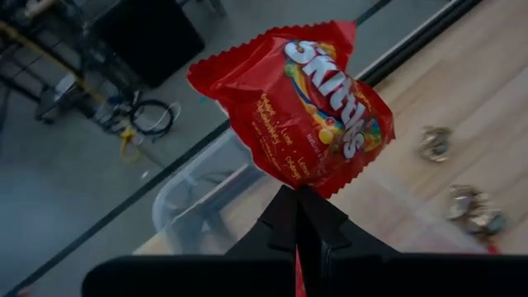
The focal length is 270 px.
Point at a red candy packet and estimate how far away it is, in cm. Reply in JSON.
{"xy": [305, 107], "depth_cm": 9.6}
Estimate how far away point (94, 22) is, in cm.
183.5
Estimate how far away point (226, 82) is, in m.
0.097
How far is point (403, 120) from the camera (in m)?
0.387
